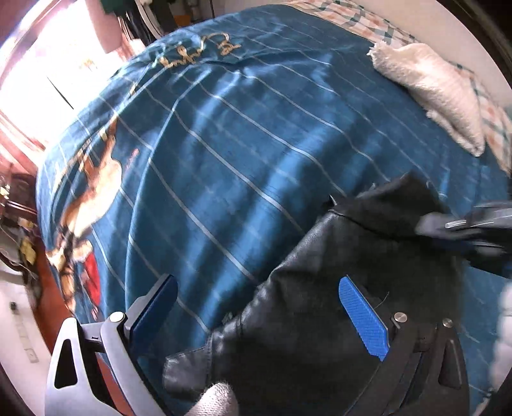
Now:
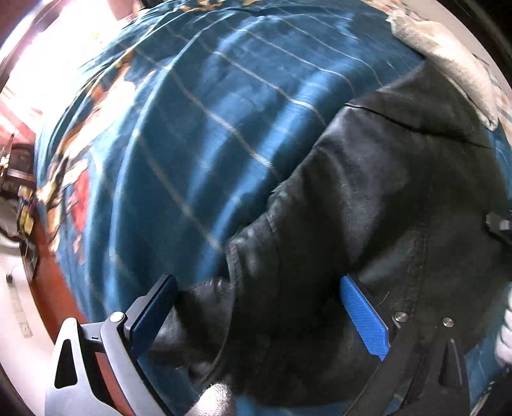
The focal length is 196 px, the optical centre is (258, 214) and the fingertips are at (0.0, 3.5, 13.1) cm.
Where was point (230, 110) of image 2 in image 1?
[206, 211]
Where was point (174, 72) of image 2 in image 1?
[153, 164]
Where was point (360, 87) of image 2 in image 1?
[330, 163]
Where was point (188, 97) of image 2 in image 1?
[169, 192]
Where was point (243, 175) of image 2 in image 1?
[222, 274]
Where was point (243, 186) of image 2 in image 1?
[222, 284]
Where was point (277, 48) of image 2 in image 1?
[250, 121]
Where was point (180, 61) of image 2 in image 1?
[159, 147]
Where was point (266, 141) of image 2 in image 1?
[240, 243]
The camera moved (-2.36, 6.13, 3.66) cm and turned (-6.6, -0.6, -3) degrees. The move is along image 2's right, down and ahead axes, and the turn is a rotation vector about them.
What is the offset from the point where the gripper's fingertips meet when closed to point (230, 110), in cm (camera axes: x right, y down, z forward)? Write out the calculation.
Same point in image 1: (206, 211)
Lens distortion: too large to triangulate
Estimated depth ≈ 15.0 cm
Right of the camera ≈ -2.4 cm
Down from the camera ≈ -8.9 cm
Offset = (right, down, depth) − fingertips = (-2.4, -8.9, 15.0) − (0.0, 3.5, 13.1) = (-2.4, -12.4, 1.9) cm
Between the fingers? no
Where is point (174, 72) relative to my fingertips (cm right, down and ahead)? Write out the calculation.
Same point in image 1: (153, 164)
Lens distortion: too large to triangulate
Estimated depth ≈ 14.8 cm
Right of the camera ≈ -8.7 cm
Down from the camera ≈ -14.5 cm
Offset = (right, down, depth) − fingertips = (-8.7, -14.5, 14.8) − (0.0, 3.5, 13.1) = (-8.7, -18.0, 1.7) cm
Between the fingers? no
